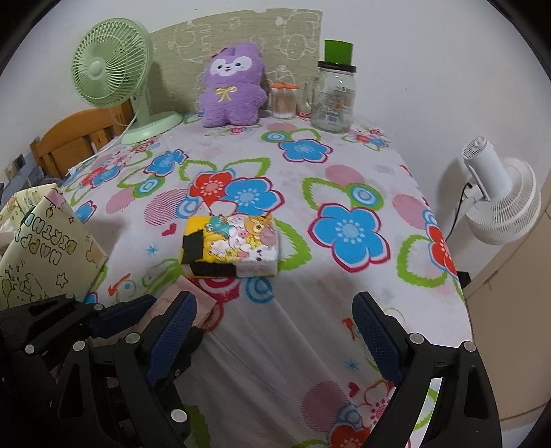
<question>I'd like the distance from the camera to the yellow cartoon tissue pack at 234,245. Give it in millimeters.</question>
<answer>152 mm</answer>
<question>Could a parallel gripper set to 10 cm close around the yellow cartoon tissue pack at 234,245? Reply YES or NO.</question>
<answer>YES</answer>
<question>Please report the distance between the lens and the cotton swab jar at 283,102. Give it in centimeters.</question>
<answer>39.0 cm</answer>
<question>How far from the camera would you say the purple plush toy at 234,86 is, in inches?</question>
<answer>13.3 in</answer>
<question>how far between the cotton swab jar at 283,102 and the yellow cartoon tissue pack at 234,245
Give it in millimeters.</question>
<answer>381 mm</answer>
